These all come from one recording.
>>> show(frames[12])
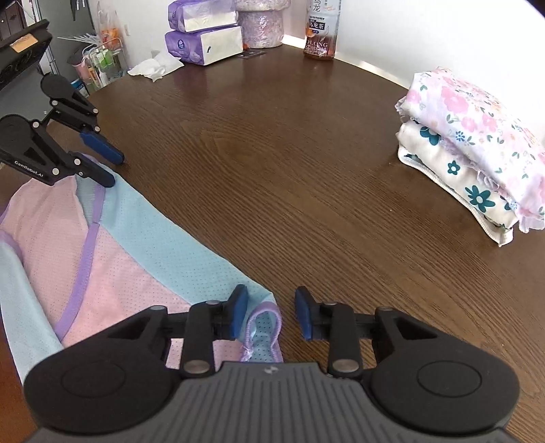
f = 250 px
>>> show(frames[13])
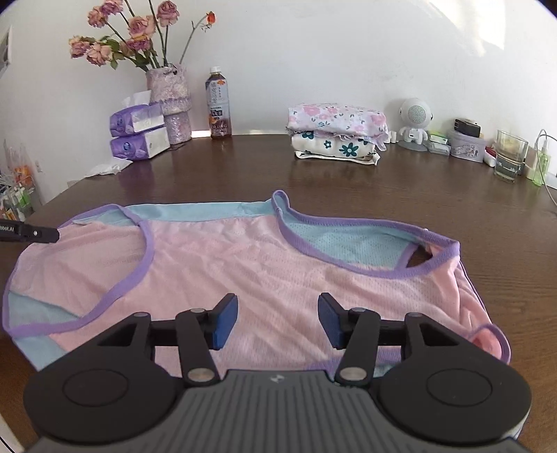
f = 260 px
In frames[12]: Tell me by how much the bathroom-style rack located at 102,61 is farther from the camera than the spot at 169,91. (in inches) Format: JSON {"estimate_in": 29.7}
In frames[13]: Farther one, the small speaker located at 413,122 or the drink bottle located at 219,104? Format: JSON {"estimate": "drink bottle"}
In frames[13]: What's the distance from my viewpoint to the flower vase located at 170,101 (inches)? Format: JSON {"estimate_in": 24.0}
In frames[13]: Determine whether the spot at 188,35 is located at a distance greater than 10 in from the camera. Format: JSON {"estimate": true}
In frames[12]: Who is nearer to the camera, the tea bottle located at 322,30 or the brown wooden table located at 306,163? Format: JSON {"estimate": "brown wooden table"}
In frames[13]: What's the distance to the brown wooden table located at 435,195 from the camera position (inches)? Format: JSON {"estimate_in": 13.7}
